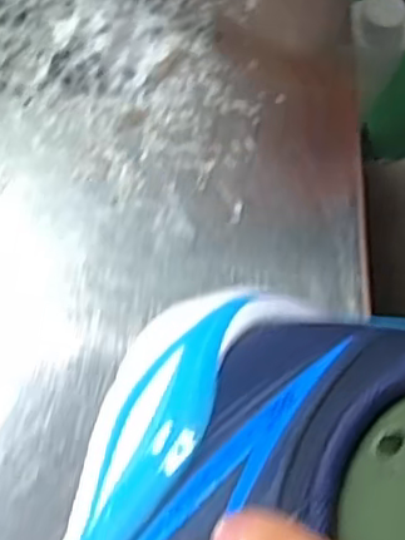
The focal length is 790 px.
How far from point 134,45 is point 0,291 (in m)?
0.115

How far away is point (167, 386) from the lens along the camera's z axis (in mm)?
224

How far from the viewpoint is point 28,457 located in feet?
0.909

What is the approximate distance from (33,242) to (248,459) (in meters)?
0.145

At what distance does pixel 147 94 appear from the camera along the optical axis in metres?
0.321

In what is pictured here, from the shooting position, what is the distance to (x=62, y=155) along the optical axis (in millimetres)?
313

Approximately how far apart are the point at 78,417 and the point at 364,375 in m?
0.124

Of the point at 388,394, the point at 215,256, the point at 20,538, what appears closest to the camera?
the point at 388,394

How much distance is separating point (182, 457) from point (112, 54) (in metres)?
0.177

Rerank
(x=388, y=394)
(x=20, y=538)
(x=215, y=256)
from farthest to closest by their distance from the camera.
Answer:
(x=215, y=256), (x=20, y=538), (x=388, y=394)

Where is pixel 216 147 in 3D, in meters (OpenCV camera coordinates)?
(0.006, -0.050, 0.319)

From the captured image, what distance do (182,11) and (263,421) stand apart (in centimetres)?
20.4

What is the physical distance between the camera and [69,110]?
1.036 ft

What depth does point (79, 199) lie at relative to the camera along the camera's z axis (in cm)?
31.0

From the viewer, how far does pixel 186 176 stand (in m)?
0.316

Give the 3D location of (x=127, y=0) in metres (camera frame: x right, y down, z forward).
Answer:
(-0.033, -0.117, 0.333)

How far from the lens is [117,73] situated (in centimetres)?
31.7

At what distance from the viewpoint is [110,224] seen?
30.8 cm

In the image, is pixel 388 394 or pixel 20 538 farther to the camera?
pixel 20 538

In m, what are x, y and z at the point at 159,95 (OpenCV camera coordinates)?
(-0.018, -0.072, 0.322)

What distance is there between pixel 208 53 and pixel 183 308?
0.129 meters

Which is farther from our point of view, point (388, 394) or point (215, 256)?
point (215, 256)
